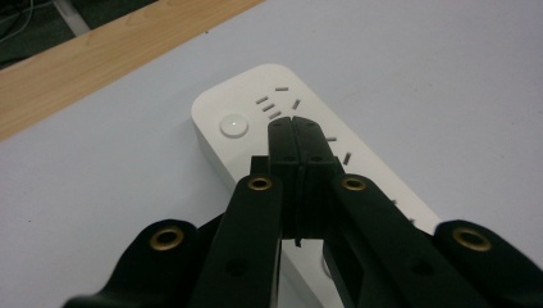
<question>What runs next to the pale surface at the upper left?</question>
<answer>A light wooden strip</answer>
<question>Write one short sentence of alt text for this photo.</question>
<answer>A black gripper reaches over a white power strip lying on a pale surface.</answer>
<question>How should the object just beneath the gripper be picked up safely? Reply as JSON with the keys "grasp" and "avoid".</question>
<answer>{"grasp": "hold it across its narrow width by the long sides", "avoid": "poking anything into the slots or pressing the round button"}</answer>
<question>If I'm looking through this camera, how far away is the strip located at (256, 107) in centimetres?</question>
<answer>The distance between the lens and the strip located at (256, 107) is 15.7 centimeters.</answer>
